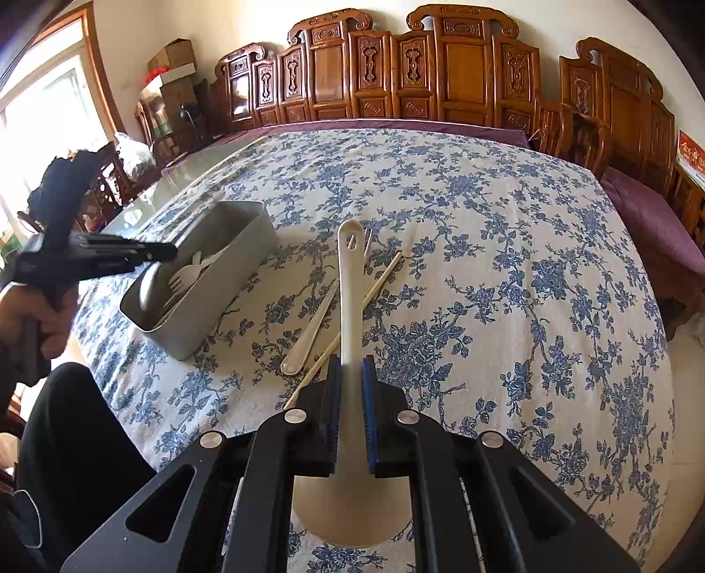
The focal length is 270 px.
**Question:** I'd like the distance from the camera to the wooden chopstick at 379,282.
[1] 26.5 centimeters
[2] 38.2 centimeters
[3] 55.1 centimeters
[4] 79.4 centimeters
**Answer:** [1] 26.5 centimeters

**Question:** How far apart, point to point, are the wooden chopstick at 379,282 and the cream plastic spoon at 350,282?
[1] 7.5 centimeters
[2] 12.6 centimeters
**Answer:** [2] 12.6 centimeters

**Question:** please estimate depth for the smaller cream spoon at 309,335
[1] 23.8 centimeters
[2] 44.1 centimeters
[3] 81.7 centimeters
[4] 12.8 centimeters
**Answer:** [1] 23.8 centimeters

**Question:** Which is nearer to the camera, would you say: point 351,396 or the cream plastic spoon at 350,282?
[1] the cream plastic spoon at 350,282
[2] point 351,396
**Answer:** [2] point 351,396

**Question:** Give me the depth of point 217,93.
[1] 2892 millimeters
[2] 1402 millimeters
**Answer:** [2] 1402 millimeters

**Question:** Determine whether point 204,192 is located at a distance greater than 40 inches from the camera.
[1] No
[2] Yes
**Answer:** [1] No

